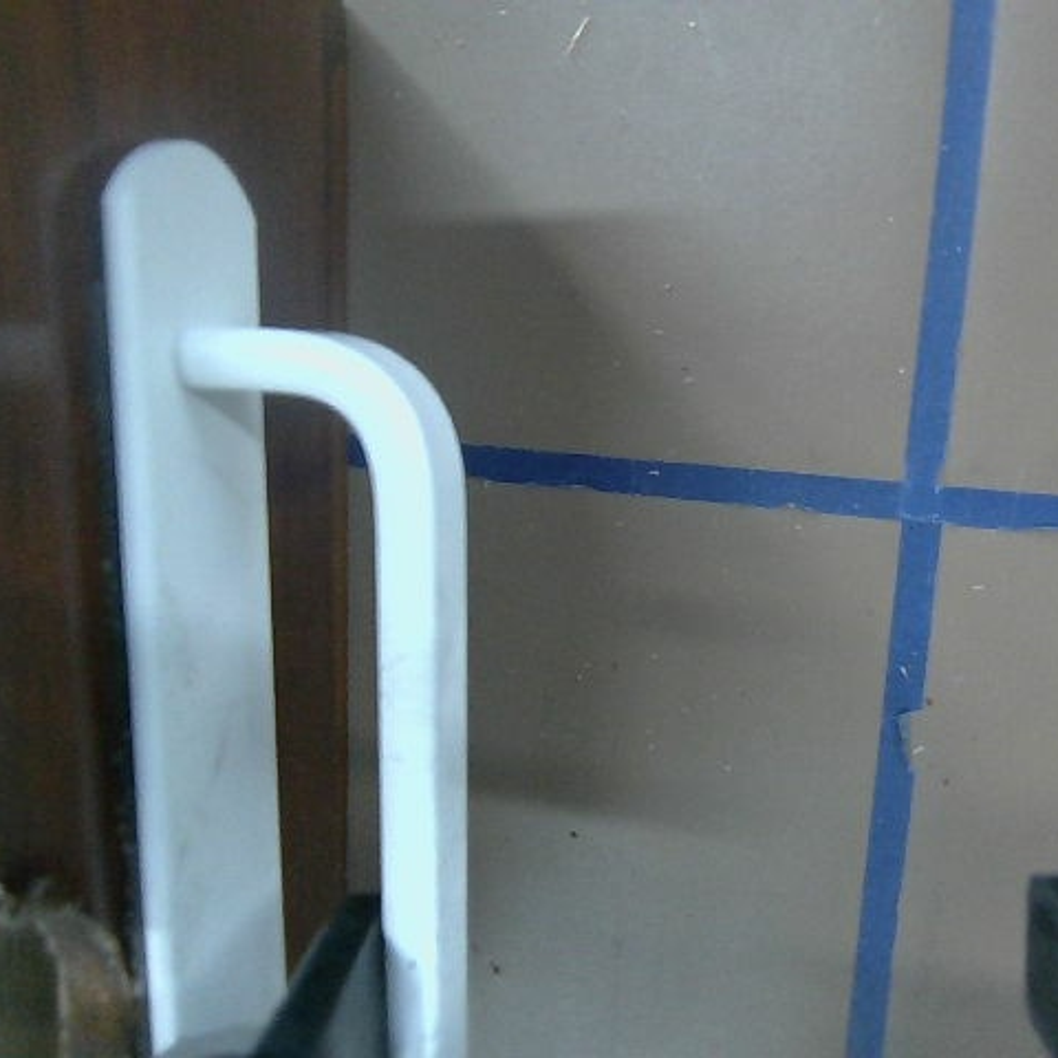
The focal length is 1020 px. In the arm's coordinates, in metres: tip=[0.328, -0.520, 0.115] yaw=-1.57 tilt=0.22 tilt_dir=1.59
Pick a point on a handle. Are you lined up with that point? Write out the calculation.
Handle: at (195, 364)
Spot straight below the gripper: (776, 702)
Error right in the image ≈ -0.065 m
Error up in the image ≈ 0.084 m
Image right, in the arm's axes = (cos(yaw), sin(yaw)) = (cos(-1.57), sin(-1.57)) = (0.001, -1.000)
Image up, in the arm's axes = (-sin(yaw), cos(yaw)) = (1.000, 0.001)
Move = error right × image right + error up × image up = -0.065 × (0.001, -1.000) + 0.084 × (1.000, 0.001) = (0.084, 0.065) m
New position = tip + move = (0.328, -0.520) + (0.084, 0.065) = (0.412, -0.455) m
Distance to move = √(0.084² + 0.065²) = 0.106 m
Lined up (within 0.02 m)? 0.106 ≥ 0.02, so no
